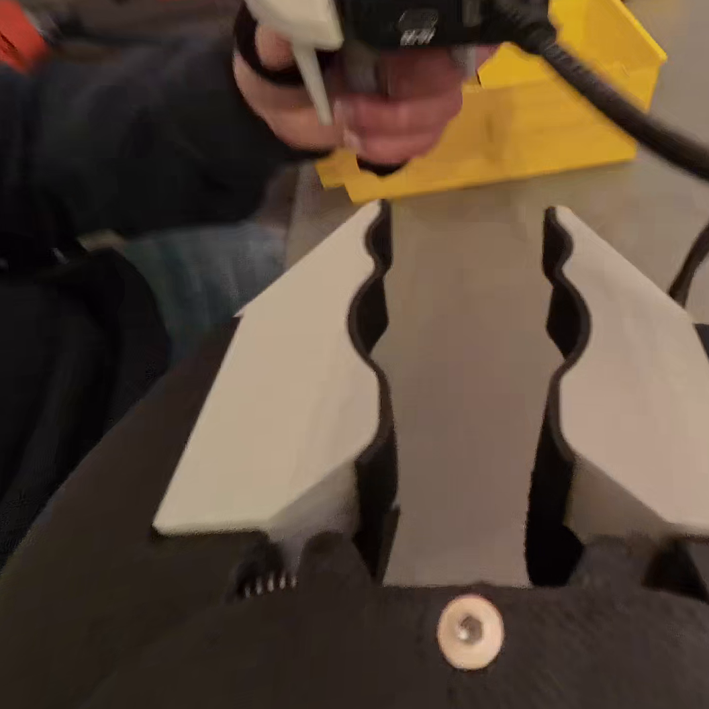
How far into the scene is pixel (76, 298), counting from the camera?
17.8 in

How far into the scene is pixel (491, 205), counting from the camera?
17.7 in

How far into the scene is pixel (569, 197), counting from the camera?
16.9 in

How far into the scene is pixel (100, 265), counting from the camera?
19.1 in

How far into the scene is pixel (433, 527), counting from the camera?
12.2 in

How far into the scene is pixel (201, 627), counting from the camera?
2.3 in

